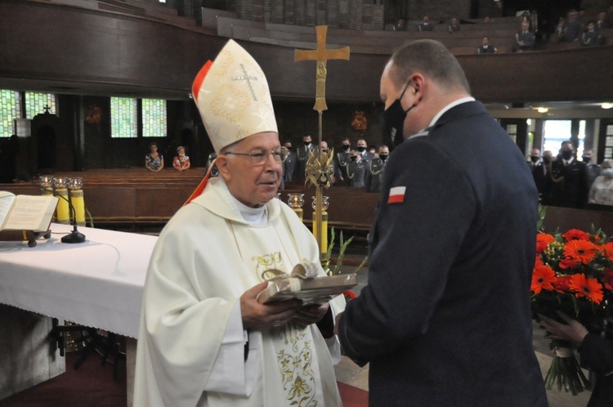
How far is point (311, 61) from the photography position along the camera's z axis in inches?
586

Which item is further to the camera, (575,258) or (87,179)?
(87,179)

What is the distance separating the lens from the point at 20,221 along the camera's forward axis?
3.53 m

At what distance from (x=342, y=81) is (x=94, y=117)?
267 inches

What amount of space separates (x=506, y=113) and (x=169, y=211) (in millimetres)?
11656

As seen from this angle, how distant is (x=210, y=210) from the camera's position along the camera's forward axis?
1.91 metres

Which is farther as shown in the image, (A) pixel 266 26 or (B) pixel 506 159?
(A) pixel 266 26

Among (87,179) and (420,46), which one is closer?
(420,46)

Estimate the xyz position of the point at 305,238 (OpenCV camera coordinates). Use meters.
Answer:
(0.00, 0.12, 2.19)

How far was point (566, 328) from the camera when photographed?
7.32 ft

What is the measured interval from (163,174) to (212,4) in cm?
712

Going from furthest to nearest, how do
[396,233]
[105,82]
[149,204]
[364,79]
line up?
[364,79] > [105,82] > [149,204] > [396,233]

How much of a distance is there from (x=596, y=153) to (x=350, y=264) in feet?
34.6

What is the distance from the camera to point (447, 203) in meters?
1.40

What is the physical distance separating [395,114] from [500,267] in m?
0.49

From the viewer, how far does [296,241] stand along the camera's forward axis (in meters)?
2.14

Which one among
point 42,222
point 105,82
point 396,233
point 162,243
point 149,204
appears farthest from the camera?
point 105,82

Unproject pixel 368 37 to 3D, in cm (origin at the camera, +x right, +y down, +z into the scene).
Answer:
(164, -442, 1622)

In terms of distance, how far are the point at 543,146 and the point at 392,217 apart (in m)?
17.3

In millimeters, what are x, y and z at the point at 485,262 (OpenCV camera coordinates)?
(431, 142, 1469)

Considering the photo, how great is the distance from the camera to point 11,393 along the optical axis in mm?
3773

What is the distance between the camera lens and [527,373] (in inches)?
61.5

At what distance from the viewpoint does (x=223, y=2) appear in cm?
1694
